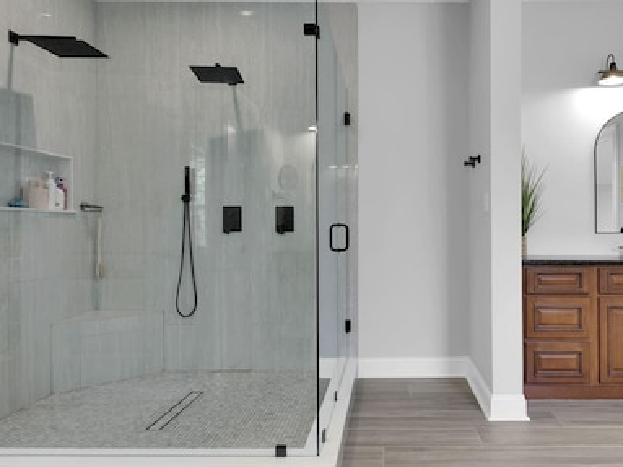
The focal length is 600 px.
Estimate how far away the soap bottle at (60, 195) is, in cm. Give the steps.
Edges: (60, 177), (61, 210)
Real size ≈ 13.1 cm
Size in the image = √((61 − 60)² + (210 − 177)²) = 33 px
Depth = focal length × real size ÷ size in the image = 600 × 13.1 ÷ 33 = 238.2 cm
